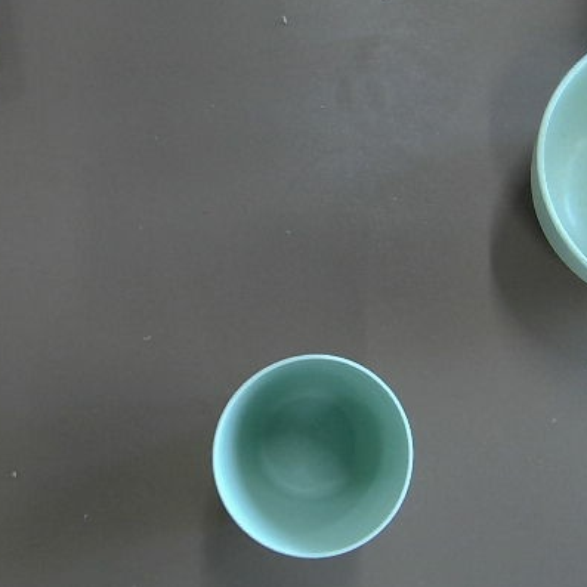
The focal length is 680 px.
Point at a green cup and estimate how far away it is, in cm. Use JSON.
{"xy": [312, 444], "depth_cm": 34.1}
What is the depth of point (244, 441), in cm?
31.3
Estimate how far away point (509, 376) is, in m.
0.346
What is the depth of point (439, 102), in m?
0.367
